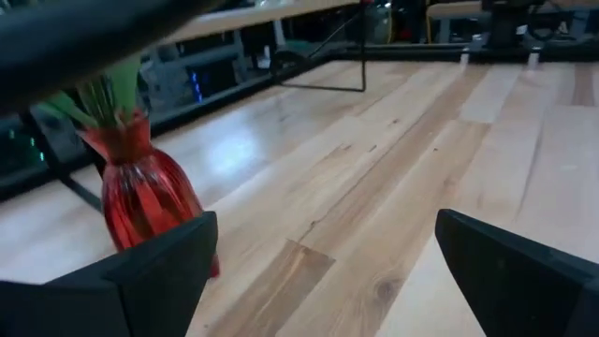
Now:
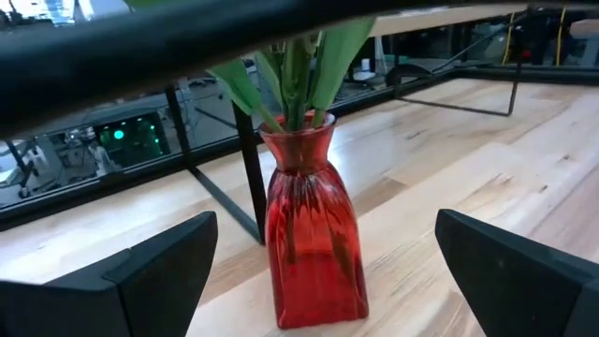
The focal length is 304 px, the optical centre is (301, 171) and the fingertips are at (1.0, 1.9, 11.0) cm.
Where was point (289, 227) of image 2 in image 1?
[125, 213]
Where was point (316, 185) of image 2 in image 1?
[144, 172]
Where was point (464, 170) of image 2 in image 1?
[319, 142]
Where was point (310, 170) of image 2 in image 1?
[136, 160]
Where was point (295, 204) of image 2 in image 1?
[126, 192]
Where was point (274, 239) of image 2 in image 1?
[115, 226]
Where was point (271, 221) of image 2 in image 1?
[108, 211]
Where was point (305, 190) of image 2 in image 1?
[134, 177]
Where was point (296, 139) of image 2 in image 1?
[112, 134]
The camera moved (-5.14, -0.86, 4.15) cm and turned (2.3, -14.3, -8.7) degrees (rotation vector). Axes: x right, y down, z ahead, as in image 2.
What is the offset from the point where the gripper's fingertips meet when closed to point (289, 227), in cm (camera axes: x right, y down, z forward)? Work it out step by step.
In image 1: (125, 213)
Lens distortion: small
With the camera's turn undone = (125, 213) rotated by (-2.3, 14.3, 8.7) degrees = (210, 201)
Parallax in x = 210 − 289 = -79 px
Pixels from centre = 210 − 301 = -91 px
Depth = (focal length × move right − pixels from centre × move ahead) ÷ parallax = (304 × (-5.14) − (-91) × 4.15) ÷ (-79) = (-1562.56 − (-377.65)) ÷ (-79) = -1184.91 ÷ (-79) = 15.0 cm
Right of the camera = (x − centre x) × depth ÷ focal length = (289 − 301) × 15.0 ÷ 304 = -0.6 cm
Down from the camera = (y − centre y) × depth ÷ focal length = (227 − 171) × 15.0 ÷ 304 = 2.8 cm
From the fingertips = (right, down, depth) − fingertips = (-0.6, 2.8, 15.0) − (1.0, 1.9, 11.0) = (-1.6, 0.9, 4.0) cm
Between the fingers? no
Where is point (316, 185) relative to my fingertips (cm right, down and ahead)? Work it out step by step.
In image 1: (144, 172)
Lens distortion: small
With the camera's turn undone = (144, 172) rotated by (-2.3, 14.3, 8.7) degrees = (231, 167)
Parallax in x = 231 − 316 = -85 px
Pixels from centre = 231 − 301 = -70 px
Depth = (focal length × move right − pixels from centre × move ahead) ÷ parallax = (304 × (-5.14) − (-70) × 4.15) ÷ (-85) = (-1562.56 − (-290.5)) ÷ (-85) = -1272.06 ÷ (-85) = 15.0 cm
Right of the camera = (x − centre x) × depth ÷ focal length = (316 − 301) × 15.0 ÷ 304 = 0.7 cm
Down from the camera = (y − centre y) × depth ÷ focal length = (185 − 171) × 15.0 ÷ 304 = 0.7 cm
From the fingertips = (right, down, depth) − fingertips = (0.7, 0.7, 15.0) − (1.0, 1.9, 11.0) = (-0.3, -1.2, 4.0) cm
Between the fingers? no
